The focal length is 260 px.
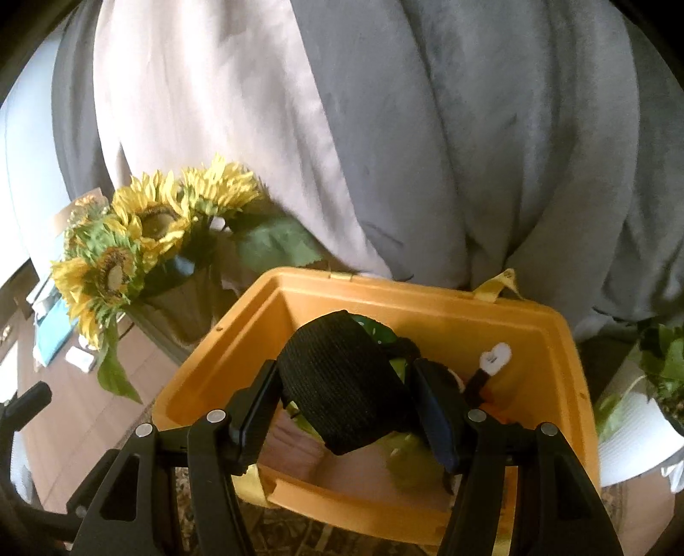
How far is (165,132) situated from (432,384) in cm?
43.2

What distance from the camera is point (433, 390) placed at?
0.08m

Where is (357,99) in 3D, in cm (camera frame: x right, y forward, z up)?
(1.0, 18.2, 16.8)

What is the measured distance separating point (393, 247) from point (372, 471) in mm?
281

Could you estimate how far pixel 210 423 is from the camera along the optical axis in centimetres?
6.6

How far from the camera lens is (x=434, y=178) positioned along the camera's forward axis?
199 mm

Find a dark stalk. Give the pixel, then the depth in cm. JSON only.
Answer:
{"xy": [476, 385], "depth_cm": 16.9}

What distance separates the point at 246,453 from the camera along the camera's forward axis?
64 millimetres

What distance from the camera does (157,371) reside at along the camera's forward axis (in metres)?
0.33

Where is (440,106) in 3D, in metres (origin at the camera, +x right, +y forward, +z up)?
(0.077, 0.164, 0.153)

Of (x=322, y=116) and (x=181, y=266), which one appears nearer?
(x=181, y=266)

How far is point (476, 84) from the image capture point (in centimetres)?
13.8

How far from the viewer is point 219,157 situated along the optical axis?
25.1 centimetres

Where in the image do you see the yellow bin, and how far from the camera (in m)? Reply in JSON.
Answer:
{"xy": [427, 299], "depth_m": 0.221}

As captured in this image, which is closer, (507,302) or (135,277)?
(135,277)

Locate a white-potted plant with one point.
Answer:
[641,419]

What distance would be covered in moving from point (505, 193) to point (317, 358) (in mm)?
221

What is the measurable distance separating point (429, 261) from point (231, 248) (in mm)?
217

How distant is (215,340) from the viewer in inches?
7.46

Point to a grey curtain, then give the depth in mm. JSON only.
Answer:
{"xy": [427, 149], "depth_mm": 183}

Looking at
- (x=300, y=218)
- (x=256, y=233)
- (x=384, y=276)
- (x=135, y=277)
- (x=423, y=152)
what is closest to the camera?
(x=135, y=277)
